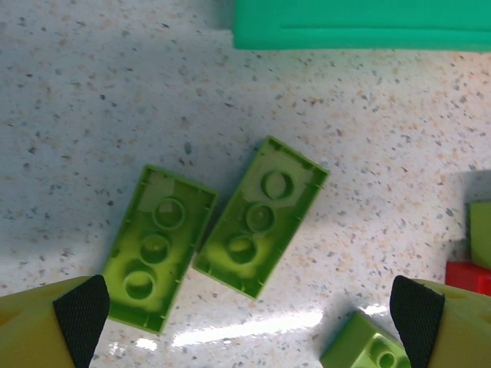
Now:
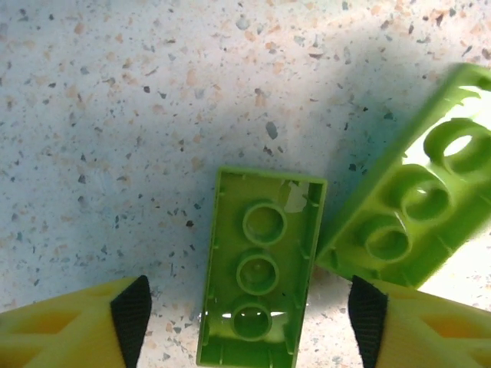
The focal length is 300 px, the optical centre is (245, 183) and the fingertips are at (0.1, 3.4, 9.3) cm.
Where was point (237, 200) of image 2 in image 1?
[153, 191]
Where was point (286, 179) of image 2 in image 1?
[191, 185]
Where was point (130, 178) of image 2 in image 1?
[72, 158]
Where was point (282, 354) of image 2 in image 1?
[156, 317]
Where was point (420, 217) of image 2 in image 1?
[261, 229]
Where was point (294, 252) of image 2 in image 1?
[185, 240]
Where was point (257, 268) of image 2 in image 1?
[155, 246]
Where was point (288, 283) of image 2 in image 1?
[175, 263]
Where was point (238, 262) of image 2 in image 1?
[141, 237]
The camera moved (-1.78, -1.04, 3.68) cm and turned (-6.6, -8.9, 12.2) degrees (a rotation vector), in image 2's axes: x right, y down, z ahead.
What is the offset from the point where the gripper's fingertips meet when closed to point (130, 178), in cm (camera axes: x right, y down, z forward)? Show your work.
In image 1: (72, 158)
Lens distortion: small
Corrected for the turn = (72, 158) rotated by (6.6, 8.9, -12.2) degrees = (123, 156)
Shift in y = 156 - 178 = -22 px
Pixels from centre = 156 - 183 = -27 px
Depth = (focal length * move down - pixels from centre * move ahead) / shift = (300 * (-1.04) - (-27) * 3.68) / (-22) = (-312 - (-99.36)) / (-22) = -212.64 / (-22) = 9.7 cm
Right of the camera = (x - centre x) * depth / focal length = (130 - 245) * 9.7 / 300 = -3.7 cm
Down from the camera = (y - centre y) * depth / focal length = (178 - 183) * 9.7 / 300 = -0.2 cm
Offset = (right, down, depth) - fingertips = (-3.7, -0.2, 9.7) - (0.1, 3.4, 9.3) = (-3.8, -3.6, 0.4) cm
Is that point where the fingertips would close? no
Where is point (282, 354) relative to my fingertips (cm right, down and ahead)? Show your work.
In image 1: (156, 317)
Lens distortion: small
Corrected for the turn = (156, 317) rotated by (6.6, 8.9, -12.2) degrees = (232, 284)
Shift in y = 284 - 354 = -70 px
Pixels from centre = 284 - 183 = 101 px
Depth = (focal length * move down - pixels from centre * move ahead) / shift = (300 * (-1.04) - 101 * 3.68) / (-70) = (-312 - 371.68) / (-70) = -683.68 / (-70) = 9.8 cm
Right of the camera = (x - centre x) * depth / focal length = (282 - 245) * 9.8 / 300 = 1.2 cm
Down from the camera = (y - centre y) * depth / focal length = (354 - 183) * 9.8 / 300 = 5.6 cm
Offset = (right, down, depth) - fingertips = (1.2, 5.6, 9.8) - (0.1, 3.4, 9.3) = (1.1, 2.2, 0.5) cm
Is that point where the fingertips would close? no
